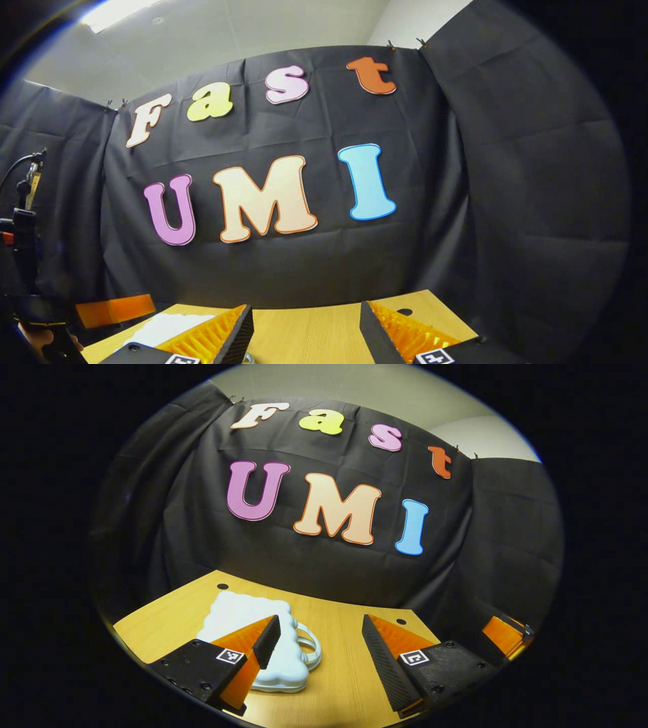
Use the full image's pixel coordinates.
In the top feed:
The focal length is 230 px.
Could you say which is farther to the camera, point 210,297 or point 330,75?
point 330,75

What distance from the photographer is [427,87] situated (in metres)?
0.878

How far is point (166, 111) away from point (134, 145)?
0.286m

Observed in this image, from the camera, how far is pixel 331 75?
0.981 m

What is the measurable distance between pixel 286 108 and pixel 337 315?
982 millimetres

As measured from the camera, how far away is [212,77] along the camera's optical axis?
1.045 m

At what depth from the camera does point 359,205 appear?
30.04 inches

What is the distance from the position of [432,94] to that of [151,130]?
145.1cm

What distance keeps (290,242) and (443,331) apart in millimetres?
612

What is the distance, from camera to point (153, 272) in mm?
703

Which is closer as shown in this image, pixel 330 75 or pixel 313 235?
pixel 313 235

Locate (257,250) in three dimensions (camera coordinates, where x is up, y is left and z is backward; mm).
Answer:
(-279, 242, -736)

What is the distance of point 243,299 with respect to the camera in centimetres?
70.1

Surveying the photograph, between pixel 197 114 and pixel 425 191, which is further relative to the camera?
pixel 197 114

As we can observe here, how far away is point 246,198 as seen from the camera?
0.792 metres

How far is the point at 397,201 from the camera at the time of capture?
0.761m

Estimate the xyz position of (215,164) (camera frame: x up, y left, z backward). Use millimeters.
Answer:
(97, 452, -839)
